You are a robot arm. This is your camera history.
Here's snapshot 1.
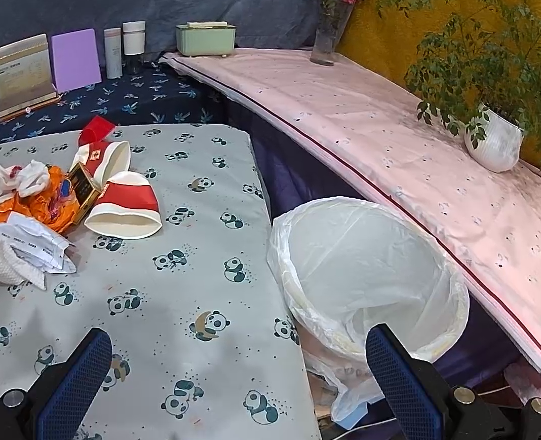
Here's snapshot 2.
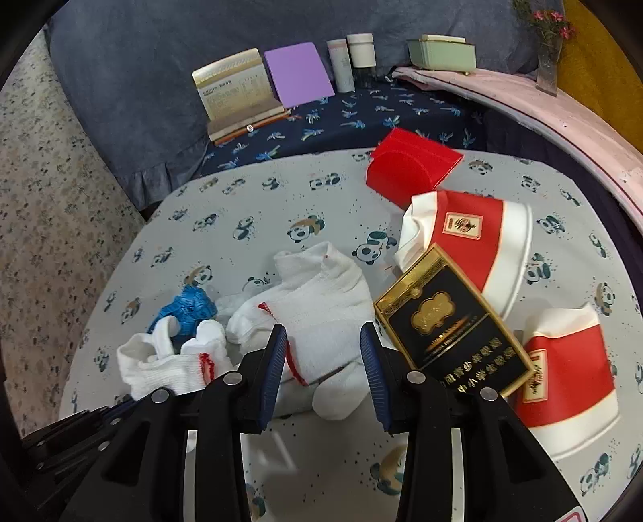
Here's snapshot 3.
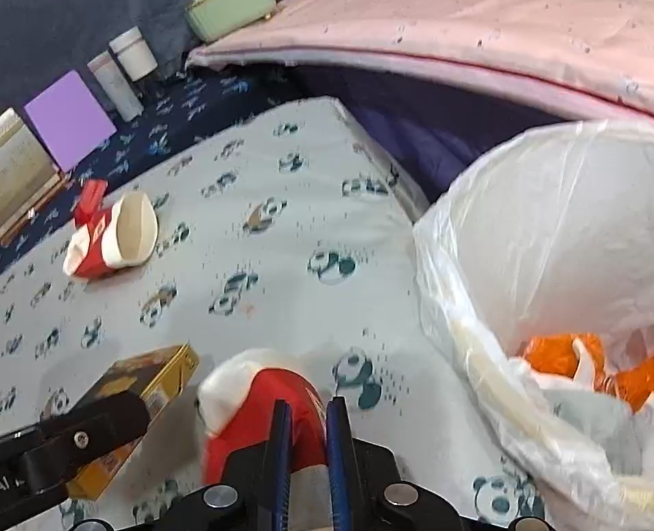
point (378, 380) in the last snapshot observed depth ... 182 millimetres
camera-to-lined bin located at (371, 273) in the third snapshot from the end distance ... 493 millimetres
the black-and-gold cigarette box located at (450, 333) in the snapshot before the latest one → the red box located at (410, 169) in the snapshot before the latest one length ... 140 millimetres
